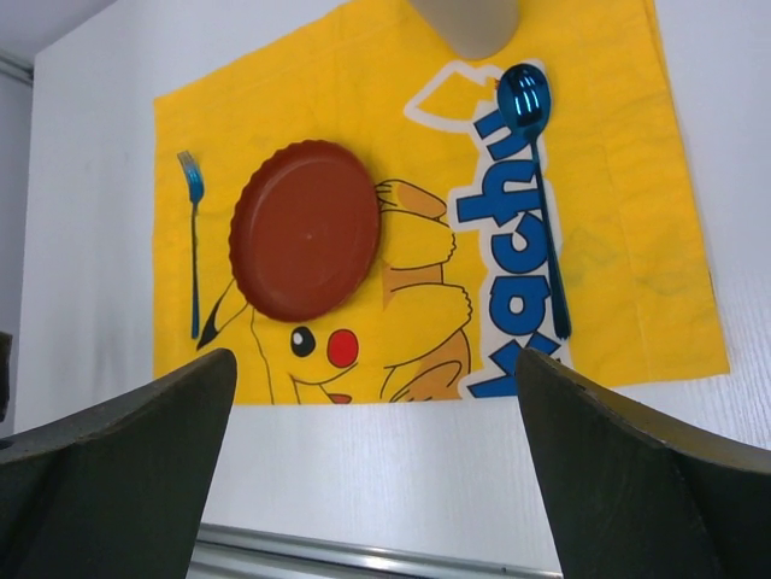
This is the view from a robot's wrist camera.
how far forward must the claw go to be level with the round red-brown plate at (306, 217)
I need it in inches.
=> Roughly 10.7 in.
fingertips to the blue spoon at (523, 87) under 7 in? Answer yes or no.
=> no
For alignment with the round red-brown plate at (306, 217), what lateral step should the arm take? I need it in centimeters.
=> Estimate: 7.2 cm left.
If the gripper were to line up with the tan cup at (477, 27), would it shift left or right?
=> Confirmed: right.
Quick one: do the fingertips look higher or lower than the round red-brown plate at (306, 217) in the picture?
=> In the picture, the fingertips appear lower than the round red-brown plate at (306, 217).
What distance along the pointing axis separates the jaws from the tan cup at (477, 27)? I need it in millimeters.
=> 300 mm from the fingertips.
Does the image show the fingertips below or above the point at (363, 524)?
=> In the image, the fingertips are above the point at (363, 524).
